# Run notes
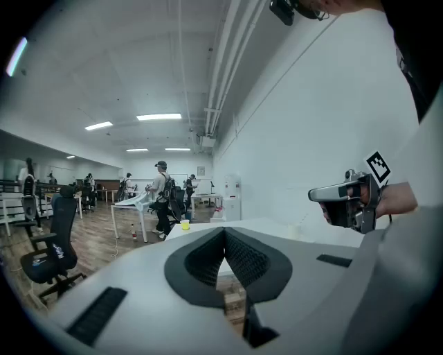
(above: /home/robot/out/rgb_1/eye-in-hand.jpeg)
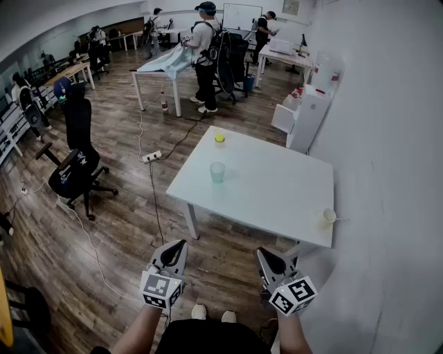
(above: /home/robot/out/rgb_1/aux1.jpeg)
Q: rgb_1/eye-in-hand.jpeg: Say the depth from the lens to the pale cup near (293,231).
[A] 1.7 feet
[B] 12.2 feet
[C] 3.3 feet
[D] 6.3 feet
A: [A] 1.7 feet
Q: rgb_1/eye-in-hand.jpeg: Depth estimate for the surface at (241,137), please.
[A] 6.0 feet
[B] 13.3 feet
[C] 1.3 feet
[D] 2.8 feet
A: [A] 6.0 feet
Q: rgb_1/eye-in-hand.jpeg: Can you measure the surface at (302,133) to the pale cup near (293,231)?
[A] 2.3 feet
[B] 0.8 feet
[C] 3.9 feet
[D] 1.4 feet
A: [A] 2.3 feet
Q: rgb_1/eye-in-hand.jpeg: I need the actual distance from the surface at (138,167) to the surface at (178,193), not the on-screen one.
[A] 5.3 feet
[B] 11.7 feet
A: [B] 11.7 feet
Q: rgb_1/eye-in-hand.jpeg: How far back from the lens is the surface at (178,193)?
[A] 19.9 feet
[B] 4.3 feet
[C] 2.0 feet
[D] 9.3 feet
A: [D] 9.3 feet
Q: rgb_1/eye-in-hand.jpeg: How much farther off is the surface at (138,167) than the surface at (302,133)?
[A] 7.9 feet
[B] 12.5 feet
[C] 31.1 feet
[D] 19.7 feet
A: [B] 12.5 feet
